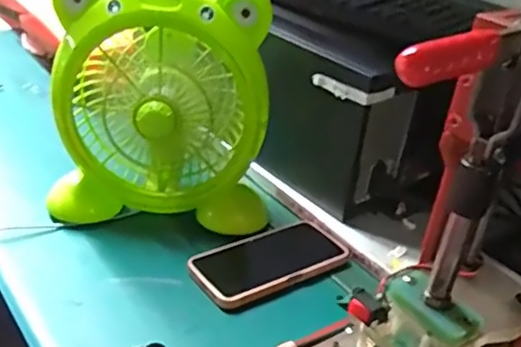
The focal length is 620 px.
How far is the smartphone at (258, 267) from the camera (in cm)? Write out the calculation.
Edges: (201, 289), (335, 242)
Physical size across the line of sight ≈ 15.6 cm
Apparent size = √((335 − 201)² + (289 − 242)²) = 142 px
Distance from the camera = focal length × physical size / apparent size = 620 × 15.6 / 142 = 68.1 cm
